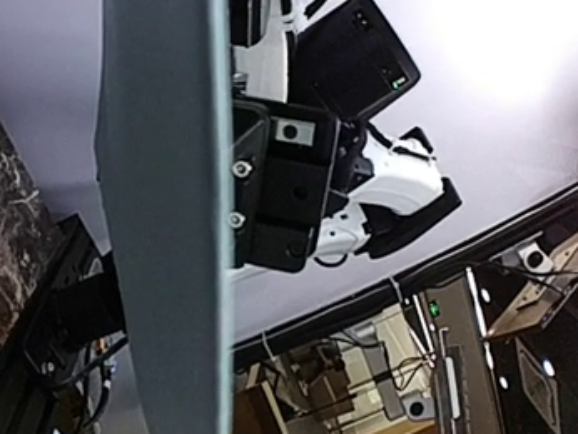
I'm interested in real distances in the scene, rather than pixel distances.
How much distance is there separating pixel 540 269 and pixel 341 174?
1.890 feet

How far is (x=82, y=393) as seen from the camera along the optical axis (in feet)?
1.71

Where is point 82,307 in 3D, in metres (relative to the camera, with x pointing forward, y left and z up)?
(0.520, 0.195, -0.089)

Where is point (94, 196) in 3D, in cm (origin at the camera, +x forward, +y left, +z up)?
(72.1, 25.4, 2.6)

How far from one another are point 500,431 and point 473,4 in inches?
250.88

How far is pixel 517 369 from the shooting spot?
618.4cm

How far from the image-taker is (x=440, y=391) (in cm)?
78.0

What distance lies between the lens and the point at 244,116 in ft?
0.70

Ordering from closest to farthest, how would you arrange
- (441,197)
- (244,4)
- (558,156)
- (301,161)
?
(244,4), (301,161), (441,197), (558,156)

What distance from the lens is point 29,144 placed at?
68.4 cm

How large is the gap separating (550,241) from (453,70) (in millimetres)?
311

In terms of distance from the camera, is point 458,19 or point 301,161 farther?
point 458,19

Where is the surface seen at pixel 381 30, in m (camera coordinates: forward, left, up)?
(0.281, -0.049, 0.094)

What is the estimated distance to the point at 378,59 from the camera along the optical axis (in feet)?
0.94

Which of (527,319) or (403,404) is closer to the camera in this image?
(527,319)

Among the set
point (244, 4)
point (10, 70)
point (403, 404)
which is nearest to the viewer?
point (244, 4)

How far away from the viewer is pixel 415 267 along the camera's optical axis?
820 millimetres

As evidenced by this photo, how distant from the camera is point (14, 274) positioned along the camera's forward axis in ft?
1.64

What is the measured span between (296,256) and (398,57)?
0.12 m

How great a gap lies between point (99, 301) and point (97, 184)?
0.24 meters

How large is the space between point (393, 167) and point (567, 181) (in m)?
0.49

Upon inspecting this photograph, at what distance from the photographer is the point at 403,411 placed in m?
0.89

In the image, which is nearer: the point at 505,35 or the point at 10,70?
the point at 10,70
